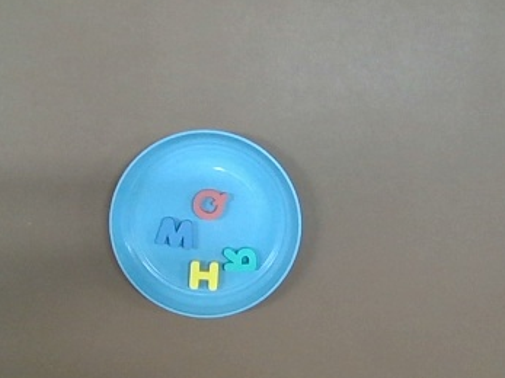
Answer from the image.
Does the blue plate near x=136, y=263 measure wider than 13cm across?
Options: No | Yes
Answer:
Yes
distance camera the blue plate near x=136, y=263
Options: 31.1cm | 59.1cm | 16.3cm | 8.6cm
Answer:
59.1cm
